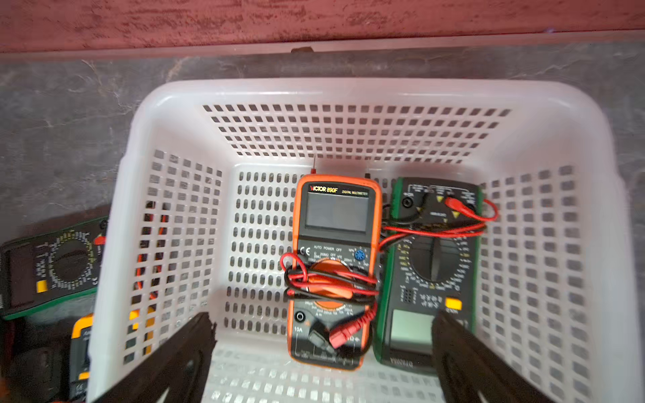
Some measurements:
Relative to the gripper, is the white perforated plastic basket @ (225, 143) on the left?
Yes
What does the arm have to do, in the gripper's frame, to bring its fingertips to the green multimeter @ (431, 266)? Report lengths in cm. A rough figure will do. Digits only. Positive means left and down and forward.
[-10, 6, 10]
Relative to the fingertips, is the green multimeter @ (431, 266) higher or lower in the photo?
Higher
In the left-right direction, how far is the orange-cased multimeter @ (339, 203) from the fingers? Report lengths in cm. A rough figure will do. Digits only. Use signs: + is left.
-2
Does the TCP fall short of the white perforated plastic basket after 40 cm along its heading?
No
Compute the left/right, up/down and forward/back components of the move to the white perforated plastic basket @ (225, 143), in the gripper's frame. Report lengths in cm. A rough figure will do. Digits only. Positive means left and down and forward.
[10, -3, 17]
